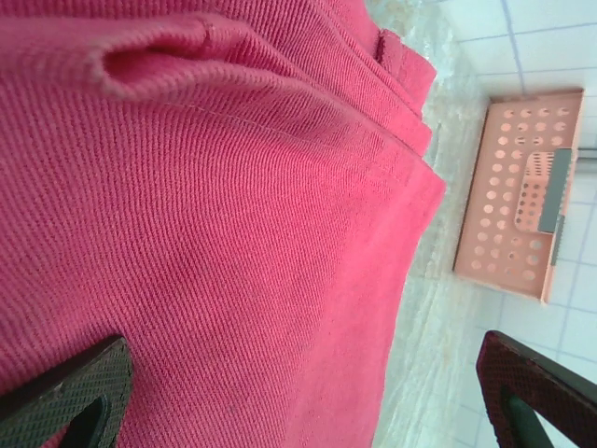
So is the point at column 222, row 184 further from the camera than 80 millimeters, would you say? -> Yes.
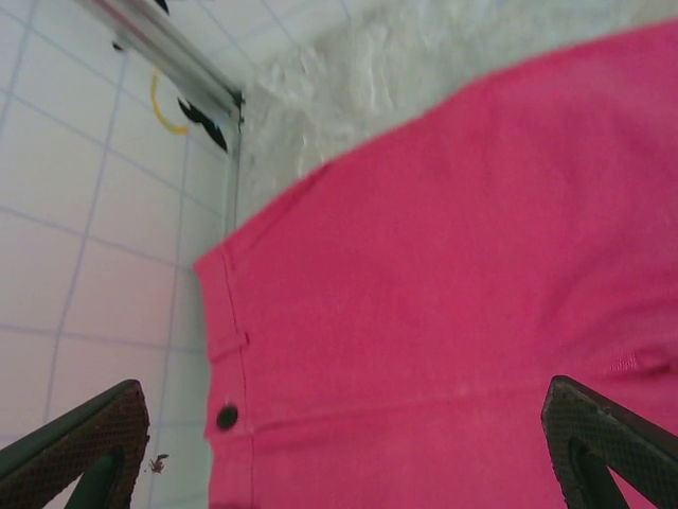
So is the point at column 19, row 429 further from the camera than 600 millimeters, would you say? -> No.
